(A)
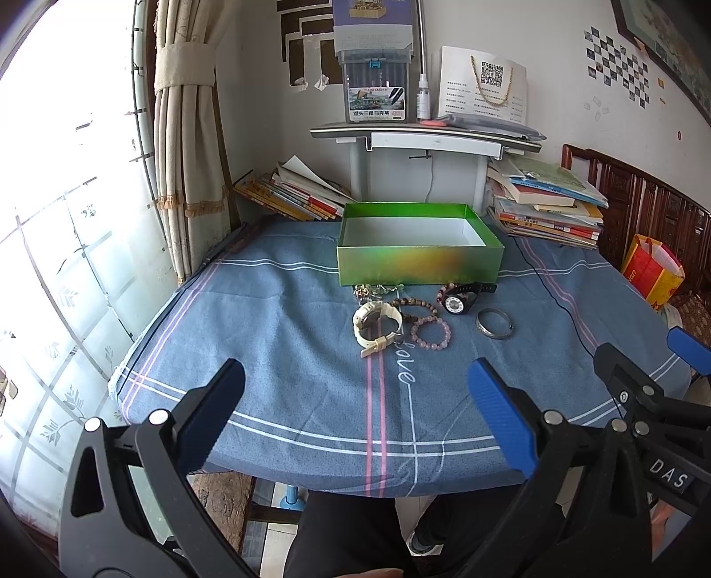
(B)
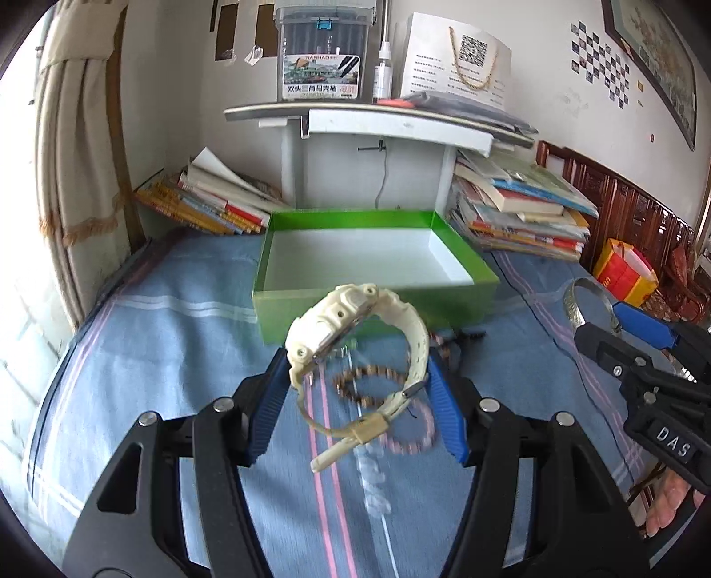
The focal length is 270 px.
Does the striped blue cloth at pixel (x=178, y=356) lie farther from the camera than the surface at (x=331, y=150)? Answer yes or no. no
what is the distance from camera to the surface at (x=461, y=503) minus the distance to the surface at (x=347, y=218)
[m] That's about -0.273 metres.
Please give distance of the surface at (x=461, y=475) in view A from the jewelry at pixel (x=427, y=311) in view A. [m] Close to 0.239 metres.
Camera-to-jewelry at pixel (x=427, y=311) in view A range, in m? It's 0.393 metres away.
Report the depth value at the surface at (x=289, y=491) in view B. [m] About 0.165 metres.
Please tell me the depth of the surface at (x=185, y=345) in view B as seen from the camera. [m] It's about 0.269 metres away.
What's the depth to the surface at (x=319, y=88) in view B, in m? The depth is 0.356 metres.
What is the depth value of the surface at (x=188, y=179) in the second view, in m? I'd estimate 0.356 metres.
